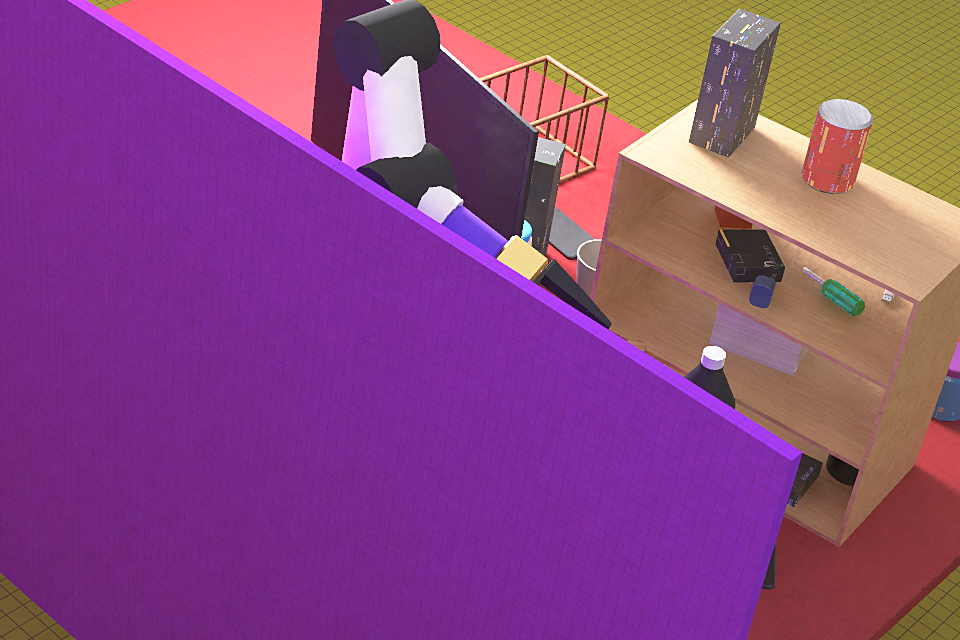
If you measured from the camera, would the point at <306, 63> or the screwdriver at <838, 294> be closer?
The screwdriver at <838, 294>.
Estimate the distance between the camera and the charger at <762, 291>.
2.59 m.
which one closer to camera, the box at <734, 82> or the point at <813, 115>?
The box at <734, 82>.
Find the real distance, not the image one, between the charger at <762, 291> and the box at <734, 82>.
0.28 m.
